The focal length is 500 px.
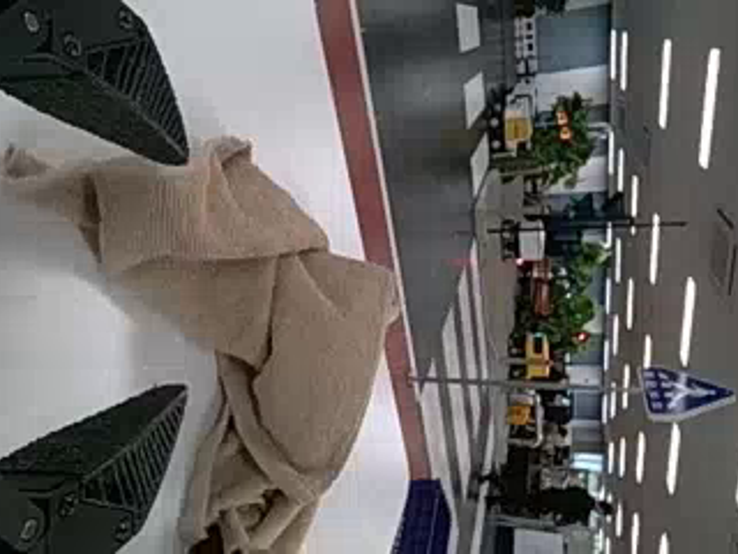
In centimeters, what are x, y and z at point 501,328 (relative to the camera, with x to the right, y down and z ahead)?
(225.5, 88.2, 846.0)

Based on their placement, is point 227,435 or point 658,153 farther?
point 658,153

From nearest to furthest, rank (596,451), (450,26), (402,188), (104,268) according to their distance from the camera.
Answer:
(104,268), (402,188), (450,26), (596,451)

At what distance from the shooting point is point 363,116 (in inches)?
115.81

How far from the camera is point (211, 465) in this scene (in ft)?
1.087

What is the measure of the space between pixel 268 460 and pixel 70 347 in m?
0.146

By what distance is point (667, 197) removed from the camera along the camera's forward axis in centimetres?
742.3

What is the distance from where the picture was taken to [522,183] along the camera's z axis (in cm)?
986.9

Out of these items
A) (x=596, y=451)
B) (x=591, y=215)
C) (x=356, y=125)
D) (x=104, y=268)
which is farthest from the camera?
(x=596, y=451)

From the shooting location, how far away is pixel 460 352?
5420 mm

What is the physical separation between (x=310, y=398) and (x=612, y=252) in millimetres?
12313

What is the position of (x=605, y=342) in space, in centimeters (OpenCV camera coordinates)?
(551.0, 153.3, 1150.6)

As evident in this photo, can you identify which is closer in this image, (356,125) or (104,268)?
(104,268)

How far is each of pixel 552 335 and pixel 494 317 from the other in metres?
3.220

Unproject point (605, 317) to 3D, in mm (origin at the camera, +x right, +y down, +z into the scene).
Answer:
(5559, 949, 11610)

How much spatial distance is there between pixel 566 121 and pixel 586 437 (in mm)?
6525

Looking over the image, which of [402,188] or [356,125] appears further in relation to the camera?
[402,188]

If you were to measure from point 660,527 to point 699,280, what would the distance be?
3.719 meters

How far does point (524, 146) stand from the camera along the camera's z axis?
883.3 centimetres

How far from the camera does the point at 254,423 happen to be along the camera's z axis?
33.9cm

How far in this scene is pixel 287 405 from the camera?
32.7 cm

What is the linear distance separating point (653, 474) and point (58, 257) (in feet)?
29.686

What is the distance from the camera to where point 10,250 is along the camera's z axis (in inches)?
8.53
